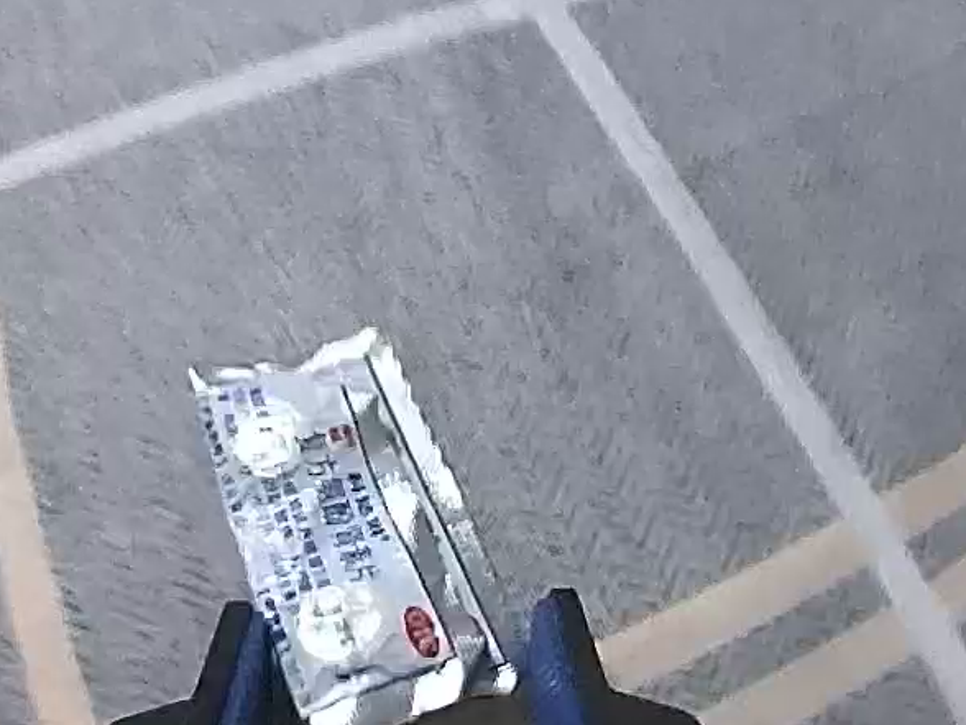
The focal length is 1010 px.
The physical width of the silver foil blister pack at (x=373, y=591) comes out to 31 mm.
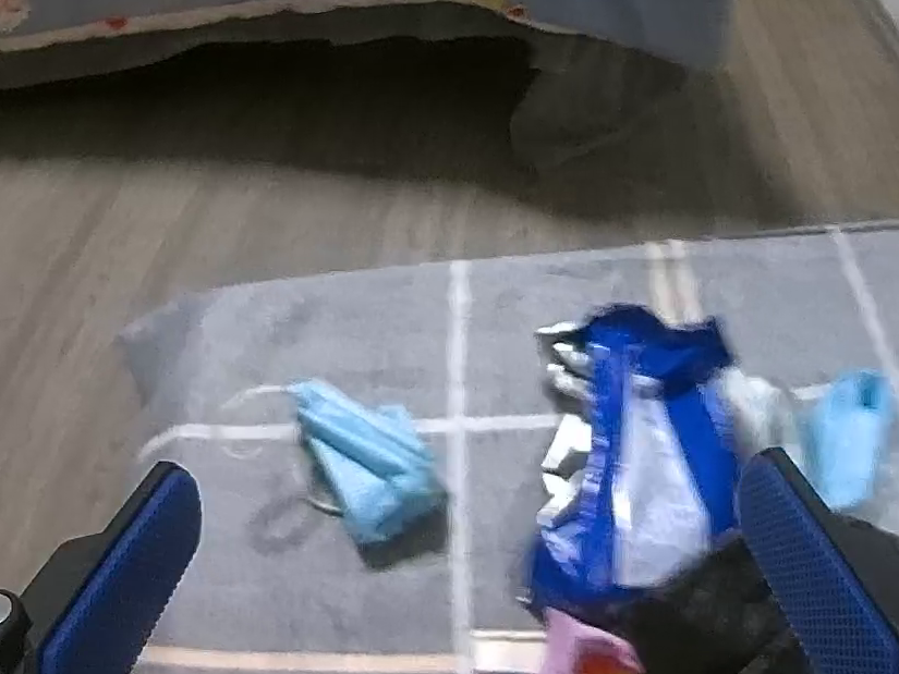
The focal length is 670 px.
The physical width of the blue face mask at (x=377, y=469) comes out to 46 mm.
